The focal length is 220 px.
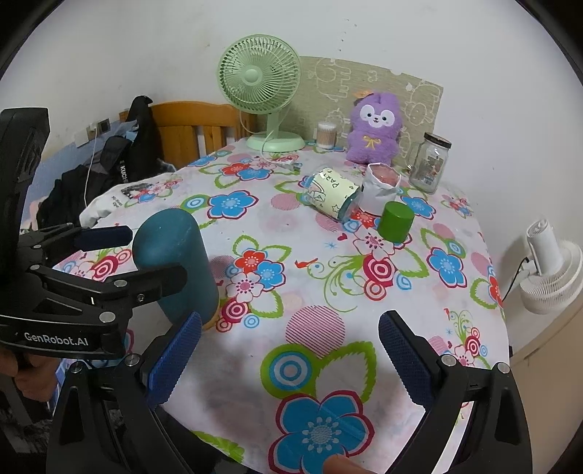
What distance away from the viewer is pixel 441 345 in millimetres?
196

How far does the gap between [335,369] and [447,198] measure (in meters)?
0.524

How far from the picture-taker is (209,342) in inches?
7.67

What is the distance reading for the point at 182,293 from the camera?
0.518 feet

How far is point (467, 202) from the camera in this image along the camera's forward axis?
1.549ft

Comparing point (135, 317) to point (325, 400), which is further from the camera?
point (135, 317)

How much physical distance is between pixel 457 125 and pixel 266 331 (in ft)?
2.250

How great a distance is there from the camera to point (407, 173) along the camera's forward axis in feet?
1.796

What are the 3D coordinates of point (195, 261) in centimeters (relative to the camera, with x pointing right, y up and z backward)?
(-7.1, -0.9, -15.9)

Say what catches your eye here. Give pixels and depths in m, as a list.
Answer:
- cup (195,270): 0.162 m

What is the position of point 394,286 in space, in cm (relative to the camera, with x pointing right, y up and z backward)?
(13.0, -4.6, -25.6)

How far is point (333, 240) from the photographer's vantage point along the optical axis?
1.030 feet

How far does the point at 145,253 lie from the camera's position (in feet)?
0.431

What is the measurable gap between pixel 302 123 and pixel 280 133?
0.277 feet

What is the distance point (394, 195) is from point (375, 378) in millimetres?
284

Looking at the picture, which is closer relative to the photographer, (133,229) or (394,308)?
(394,308)

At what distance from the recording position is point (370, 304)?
0.780ft

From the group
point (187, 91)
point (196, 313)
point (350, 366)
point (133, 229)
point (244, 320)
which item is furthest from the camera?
point (187, 91)
